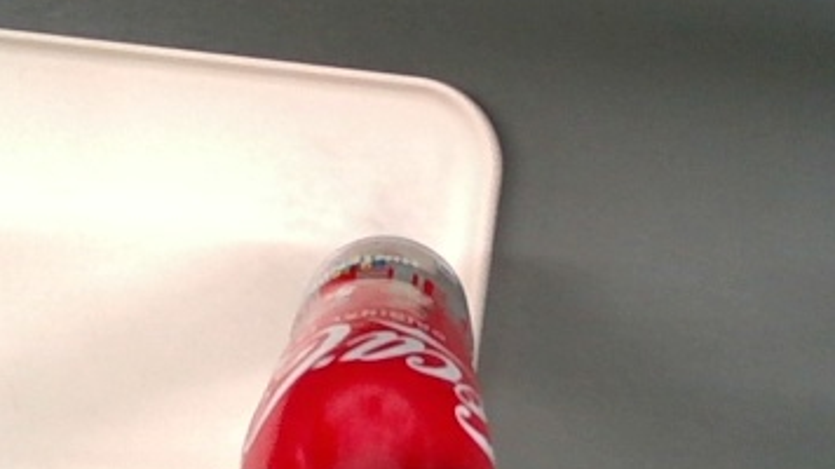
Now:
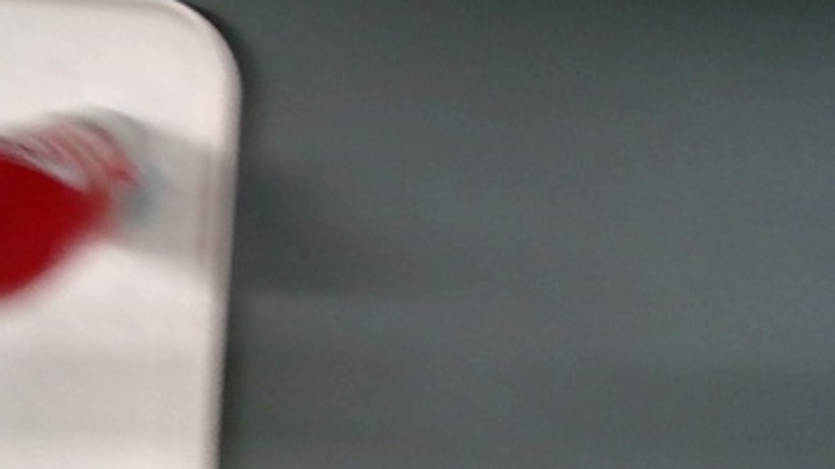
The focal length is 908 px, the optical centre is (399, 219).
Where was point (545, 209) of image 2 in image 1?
[793, 297]
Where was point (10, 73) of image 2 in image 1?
[274, 152]
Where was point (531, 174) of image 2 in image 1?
[780, 262]
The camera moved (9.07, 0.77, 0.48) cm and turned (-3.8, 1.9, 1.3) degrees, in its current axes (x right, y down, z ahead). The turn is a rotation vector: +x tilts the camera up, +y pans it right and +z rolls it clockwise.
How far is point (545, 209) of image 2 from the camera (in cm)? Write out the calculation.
Same point in image 1: (793, 297)
Lens distortion: small
With the camera's turn undone = (793, 297) rotated by (3.8, -1.9, -1.3) degrees = (757, 227)
Parallax in x = 757 - 545 = 212 px
Pixels from centre = 757 - 399 = 358 px
Depth = (focal length × move right - pixels from centre × move ahead) / parallax = (908 × 9.07 - 358 × 0.48) / 212 = (8235.56 - 171.84) / 212 = 8063.72 / 212 = 38.0 cm
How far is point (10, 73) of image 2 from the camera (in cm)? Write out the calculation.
Same point in image 1: (274, 152)
Lens distortion: small
With the camera's turn undone = (274, 152) rotated by (3.8, -1.9, -1.3) degrees = (240, 94)
Parallax in x = 240 - 10 = 230 px
Pixels from centre = 240 - 399 = -159 px
Depth = (focal length × move right - pixels from centre × move ahead) / parallax = (908 × 9.07 - (-159) × 0.48) / 230 = (8235.56 - (-76.32)) / 230 = 8311.88 / 230 = 36.1 cm
